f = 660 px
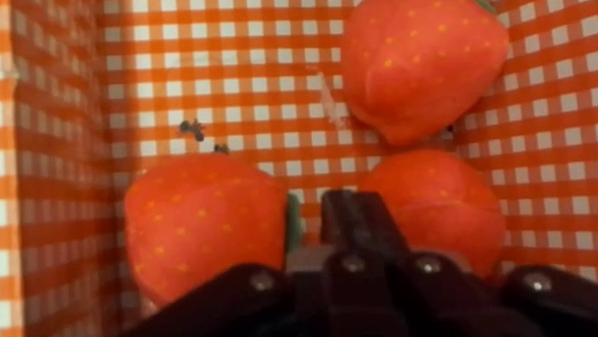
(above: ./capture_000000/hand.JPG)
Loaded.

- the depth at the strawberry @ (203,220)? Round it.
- 7 in
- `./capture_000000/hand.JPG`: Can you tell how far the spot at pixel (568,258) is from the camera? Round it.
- 8 in
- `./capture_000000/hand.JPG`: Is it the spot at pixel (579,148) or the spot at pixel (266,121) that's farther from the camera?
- The spot at pixel (266,121)
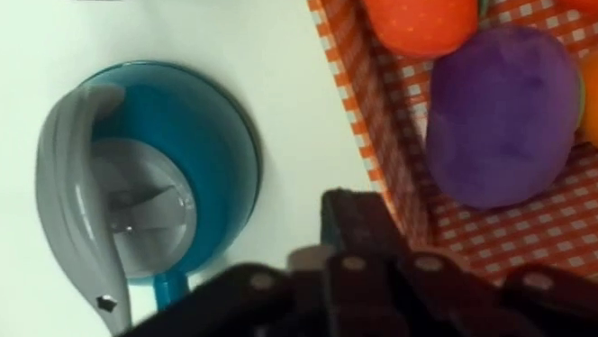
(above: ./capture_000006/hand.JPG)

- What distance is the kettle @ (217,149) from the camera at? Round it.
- 13 in
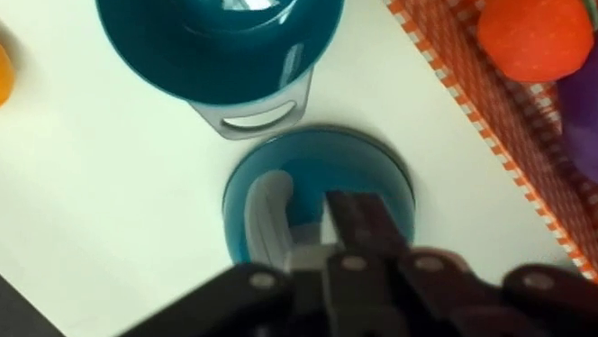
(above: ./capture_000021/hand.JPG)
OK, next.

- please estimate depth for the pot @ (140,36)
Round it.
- 13 in
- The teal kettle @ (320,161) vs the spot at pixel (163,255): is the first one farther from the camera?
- No
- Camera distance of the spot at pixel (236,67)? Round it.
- 14 in
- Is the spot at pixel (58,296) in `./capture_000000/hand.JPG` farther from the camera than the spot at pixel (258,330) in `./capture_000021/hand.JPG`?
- Yes
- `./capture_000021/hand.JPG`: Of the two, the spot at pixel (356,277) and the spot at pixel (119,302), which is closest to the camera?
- The spot at pixel (356,277)
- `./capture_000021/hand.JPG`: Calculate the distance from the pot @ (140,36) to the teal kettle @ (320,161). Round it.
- 5 in
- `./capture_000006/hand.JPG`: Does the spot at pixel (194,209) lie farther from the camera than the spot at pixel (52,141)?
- Yes
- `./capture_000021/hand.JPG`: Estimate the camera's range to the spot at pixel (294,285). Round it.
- 5 in
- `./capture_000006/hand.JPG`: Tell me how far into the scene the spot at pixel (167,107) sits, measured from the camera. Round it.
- 13 in
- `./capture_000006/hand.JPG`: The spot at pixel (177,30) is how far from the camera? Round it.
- 14 in
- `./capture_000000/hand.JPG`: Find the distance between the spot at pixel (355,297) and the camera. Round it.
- 5 in
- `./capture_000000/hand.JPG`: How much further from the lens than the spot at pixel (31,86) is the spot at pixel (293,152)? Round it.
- 4 in
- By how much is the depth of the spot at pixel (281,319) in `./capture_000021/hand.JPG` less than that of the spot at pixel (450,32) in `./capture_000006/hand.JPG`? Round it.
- 7 in
